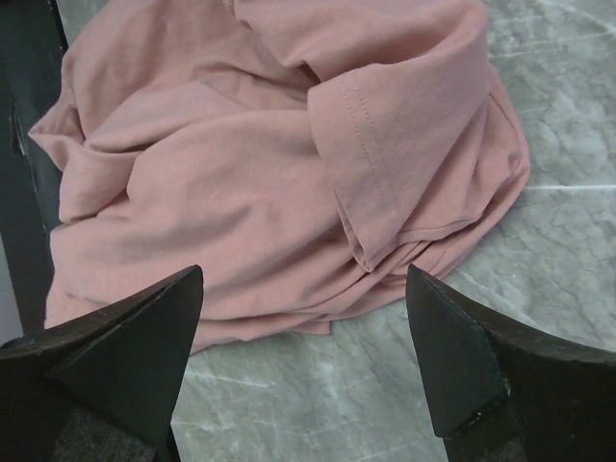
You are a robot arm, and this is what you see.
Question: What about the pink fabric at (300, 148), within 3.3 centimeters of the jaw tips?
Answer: nope

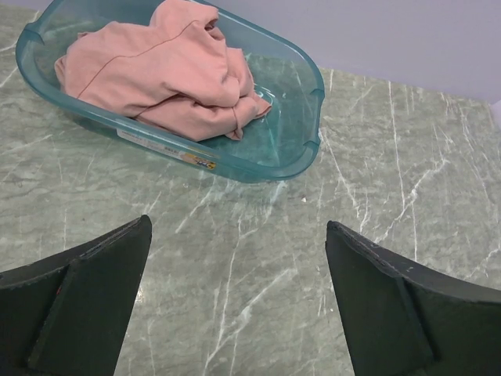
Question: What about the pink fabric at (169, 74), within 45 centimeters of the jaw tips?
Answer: yep

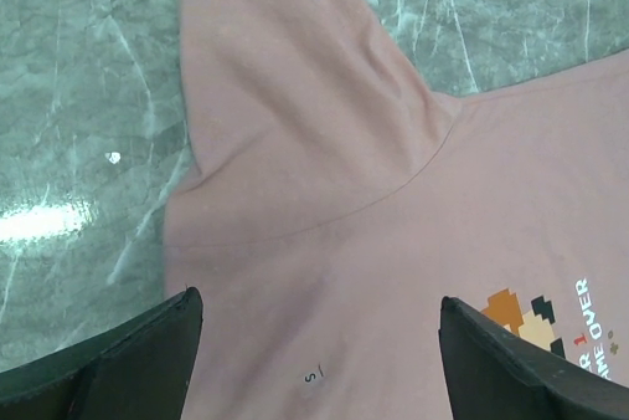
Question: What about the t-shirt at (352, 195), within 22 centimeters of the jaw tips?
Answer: yep

